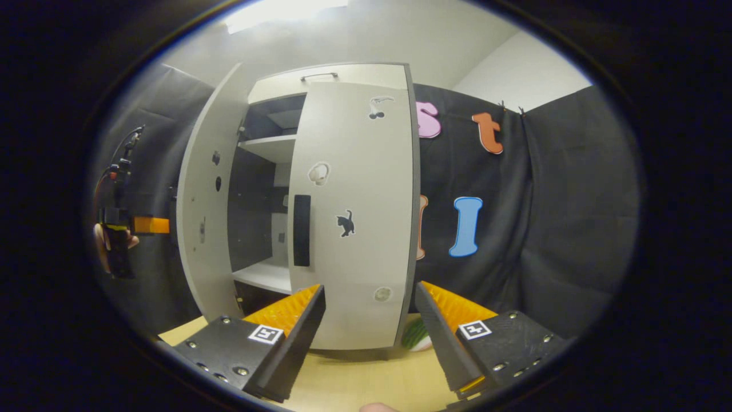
[INFO] distance the point at 407,258 to the cabinet at pixel 326,74 (cm): 63.0
[INFO] far object the point at 407,258 vs the point at 258,110: point at 258,110
[INFO] nearer of the point at 470,145 and the point at 341,334: point at 341,334
[INFO] Euclidean distance the point at 470,145 to the point at 341,334 (cm): 100.2
